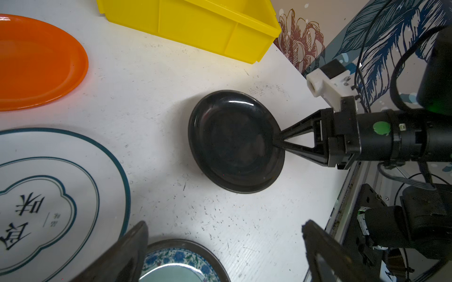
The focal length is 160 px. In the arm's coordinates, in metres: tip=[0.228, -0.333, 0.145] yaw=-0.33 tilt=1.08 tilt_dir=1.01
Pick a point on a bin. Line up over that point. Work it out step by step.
Bin: pixel (195, 27)
Spot straight below the gripper: (183, 236)
Offset right in the image ≈ -0.033 m, after correcting for the viewing angle (in raw pixels, the point is right of the landing spot)
Offset up in the image ≈ 0.346 m
Image right, in the arm's axes = (cos(yaw), sin(yaw)) = (cos(-0.33), sin(-0.33)) = (0.946, -0.324)
Image up, in the arm's axes = (-sin(yaw), cos(yaw)) = (0.324, 0.946)
Move = offset right * image right + offset up * image up = -0.033 * (0.946, -0.324) + 0.346 * (0.324, 0.946) = (0.081, 0.338) m
New position = tip + move = (0.228, -0.333) + (0.081, 0.338) = (0.309, 0.005) m
Distance to move = sqrt(0.081^2 + 0.338^2) = 0.348 m
Lined up to begin with (within 0.02 m)? 0.348 >= 0.02, so no
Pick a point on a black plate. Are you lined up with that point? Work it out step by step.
Black plate: pixel (232, 141)
Spot straight below the gripper: (183, 236)
Offset right in the image ≈ 0.060 m
Offset up in the image ≈ 0.128 m
Image right, in the arm's axes = (cos(yaw), sin(yaw)) = (cos(-0.33), sin(-0.33)) = (0.946, -0.324)
Image up, in the arm's axes = (-sin(yaw), cos(yaw)) = (0.324, 0.946)
Move = offset right * image right + offset up * image up = 0.060 * (0.946, -0.324) + 0.128 * (0.324, 0.946) = (0.098, 0.102) m
New position = tip + move = (0.228, -0.333) + (0.098, 0.102) = (0.326, -0.231) m
Distance to move = sqrt(0.098^2 + 0.102^2) = 0.141 m
Lined up (within 0.02 m)? 0.141 >= 0.02, so no
